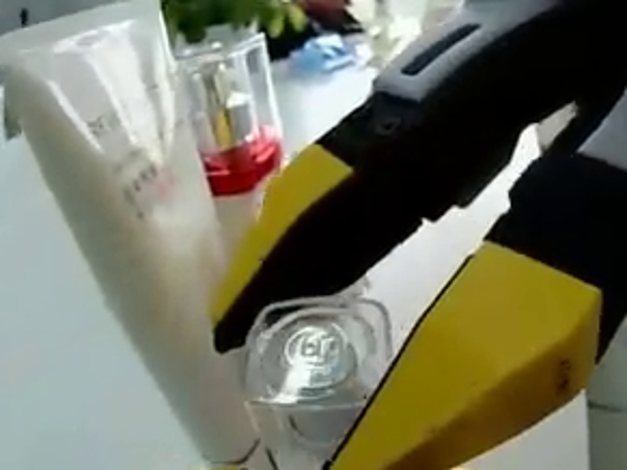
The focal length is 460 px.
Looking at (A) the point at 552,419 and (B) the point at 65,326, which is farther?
(B) the point at 65,326

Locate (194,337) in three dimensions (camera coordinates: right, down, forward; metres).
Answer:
(-0.033, 0.029, 0.124)

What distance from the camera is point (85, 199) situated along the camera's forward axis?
92mm

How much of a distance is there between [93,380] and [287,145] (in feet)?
1.174

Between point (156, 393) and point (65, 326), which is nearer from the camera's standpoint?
point (156, 393)

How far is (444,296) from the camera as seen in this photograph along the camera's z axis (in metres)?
0.063

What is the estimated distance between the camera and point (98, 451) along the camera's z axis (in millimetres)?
198

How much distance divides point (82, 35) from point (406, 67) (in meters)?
0.077

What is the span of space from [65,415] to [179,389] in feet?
0.487

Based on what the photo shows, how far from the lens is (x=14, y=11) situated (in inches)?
89.01

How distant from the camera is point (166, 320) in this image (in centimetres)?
11.6

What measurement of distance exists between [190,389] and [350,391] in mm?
64

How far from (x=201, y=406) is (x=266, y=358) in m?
0.059

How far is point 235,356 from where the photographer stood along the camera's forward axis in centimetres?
13.9

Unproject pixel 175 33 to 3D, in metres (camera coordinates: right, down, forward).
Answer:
(-0.292, -0.438, 0.884)

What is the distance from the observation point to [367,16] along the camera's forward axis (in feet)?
4.881

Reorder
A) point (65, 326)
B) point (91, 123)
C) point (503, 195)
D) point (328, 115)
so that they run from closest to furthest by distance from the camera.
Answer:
1. point (91, 123)
2. point (65, 326)
3. point (503, 195)
4. point (328, 115)

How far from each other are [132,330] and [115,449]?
0.129 metres

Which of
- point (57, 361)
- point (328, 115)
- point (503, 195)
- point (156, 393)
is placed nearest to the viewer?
point (156, 393)

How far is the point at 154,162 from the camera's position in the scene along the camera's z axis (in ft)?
0.363

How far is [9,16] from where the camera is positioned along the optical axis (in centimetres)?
227.6

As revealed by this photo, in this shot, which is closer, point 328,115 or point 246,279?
point 246,279

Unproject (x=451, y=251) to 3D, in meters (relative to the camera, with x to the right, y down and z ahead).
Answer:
(0.095, 0.010, 0.305)
